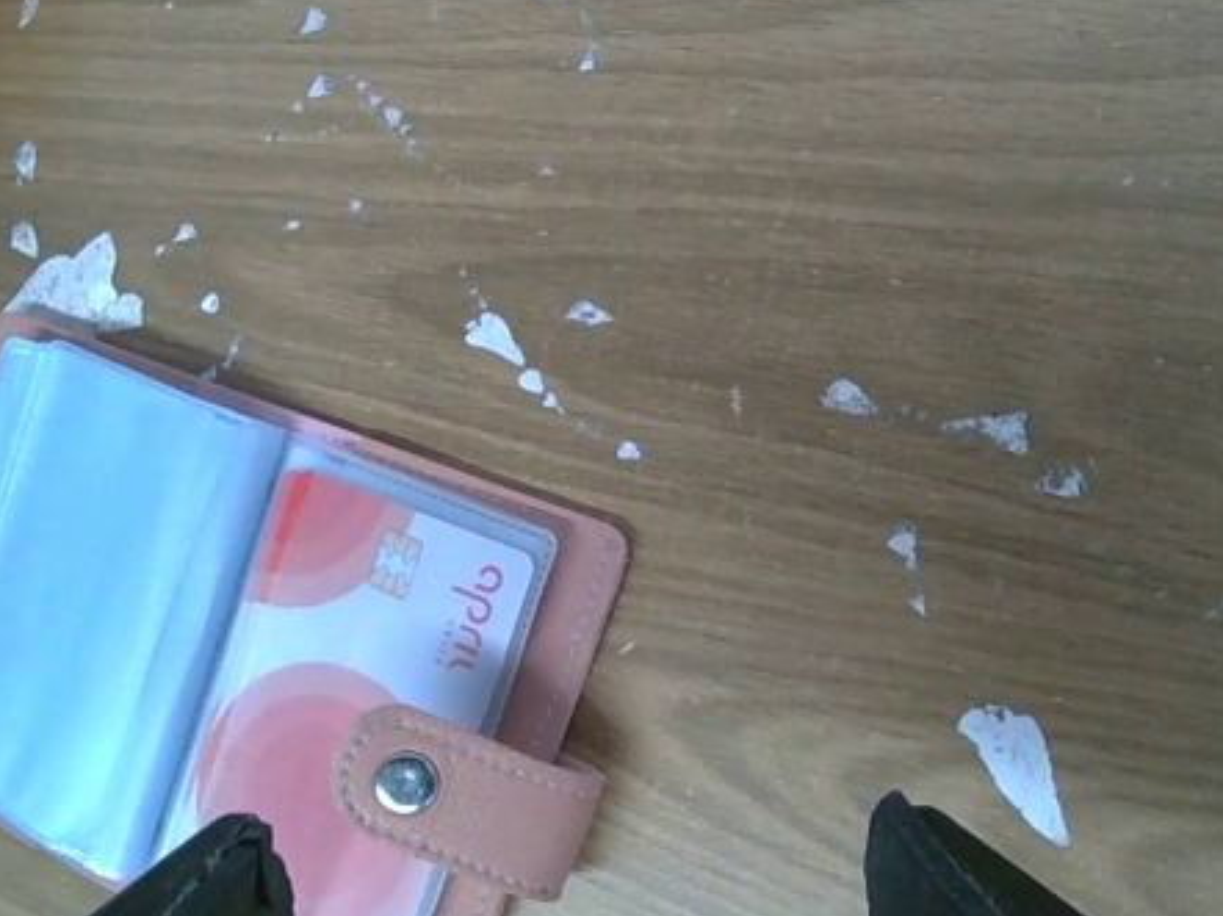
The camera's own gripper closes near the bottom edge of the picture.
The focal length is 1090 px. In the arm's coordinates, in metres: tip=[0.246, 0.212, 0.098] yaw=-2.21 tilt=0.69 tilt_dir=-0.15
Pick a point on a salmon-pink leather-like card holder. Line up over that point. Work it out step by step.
Salmon-pink leather-like card holder: at (197, 604)
Going straight down, the gripper lands at: (776, 769)
Gap right in the image: about -0.109 m
Gap up in the image: about 0.030 m
Image right, in the arm's axes = (cos(yaw), sin(yaw)) = (cos(-2.21), sin(-2.21)) = (-0.597, -0.803)
Image up, in the arm's axes = (-sin(yaw), cos(yaw)) = (0.803, -0.597)
Move = gap right * image right + gap up * image up = -0.109 * (-0.597, -0.803) + 0.030 * (0.803, -0.597) = (0.089, 0.070) m
Target = tip + move = (0.246, 0.212) + (0.089, 0.070) = (0.335, 0.282) m
Length of the move = sqrt(0.089^2 + 0.070^2) = 0.113 m
Lined up to begin with (within 0.02 m)? 0.113 >= 0.02, so no
